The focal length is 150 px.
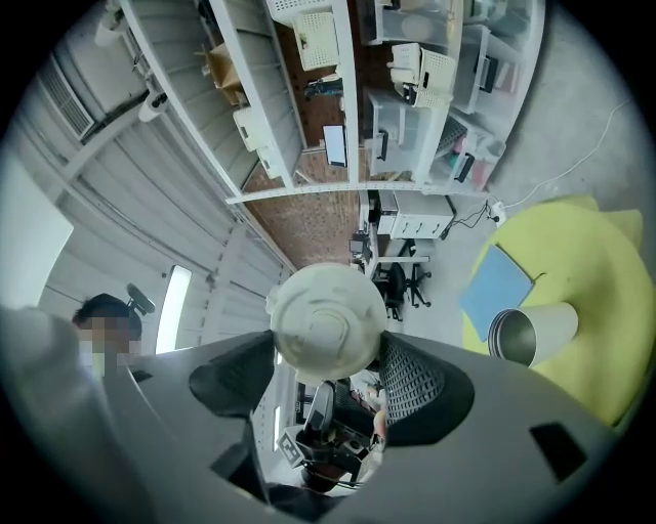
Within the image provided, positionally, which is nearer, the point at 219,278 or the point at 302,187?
the point at 302,187

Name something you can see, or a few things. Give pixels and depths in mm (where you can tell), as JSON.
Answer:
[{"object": "round white lid", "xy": [329, 315], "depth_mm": 88}, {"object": "bottle", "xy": [532, 333]}]

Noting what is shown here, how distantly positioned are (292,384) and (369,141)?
19.128ft

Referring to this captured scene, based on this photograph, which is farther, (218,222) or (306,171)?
(218,222)

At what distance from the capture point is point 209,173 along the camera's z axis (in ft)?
4.669

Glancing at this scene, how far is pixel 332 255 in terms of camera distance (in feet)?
10.834

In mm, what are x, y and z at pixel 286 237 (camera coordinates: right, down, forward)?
(-748, -377, 2819)

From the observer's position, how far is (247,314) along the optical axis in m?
2.665

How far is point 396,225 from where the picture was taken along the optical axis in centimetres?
143.3

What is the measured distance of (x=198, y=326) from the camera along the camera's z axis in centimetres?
159.5

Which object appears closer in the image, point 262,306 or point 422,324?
point 422,324

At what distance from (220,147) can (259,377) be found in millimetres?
1296

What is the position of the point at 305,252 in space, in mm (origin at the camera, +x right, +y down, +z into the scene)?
(-444, -126, 3291)

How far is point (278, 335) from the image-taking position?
88 millimetres

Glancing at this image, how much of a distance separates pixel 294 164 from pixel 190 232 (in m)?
1.593

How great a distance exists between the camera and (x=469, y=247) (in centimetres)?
106.8

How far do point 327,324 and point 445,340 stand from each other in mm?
2016

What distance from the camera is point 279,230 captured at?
2.633 meters
